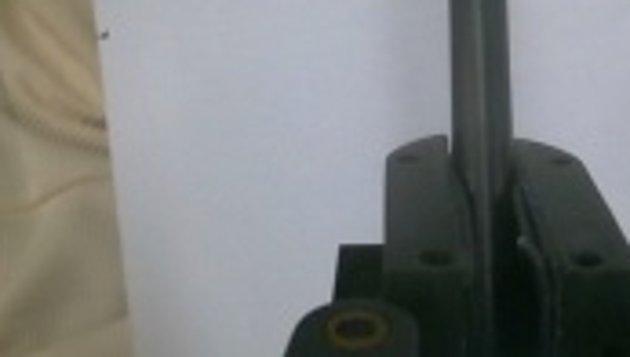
- I want to know how far the point at (x=526, y=114) is from the point at (x=347, y=202).
[A] 43 mm
[B] 21 mm
- A
- dist the point at (x=384, y=5) to the point at (x=420, y=60)?
- 18 mm.
- How far is the point at (x=373, y=81) away from the point at (x=256, y=125)?
[A] 71 mm
[B] 29 mm
[C] 46 mm
- B
- What depth would a depth sensor at the camera report for the point at (x=347, y=202)?
[A] 107 mm
[B] 65 mm
[C] 175 mm
- C
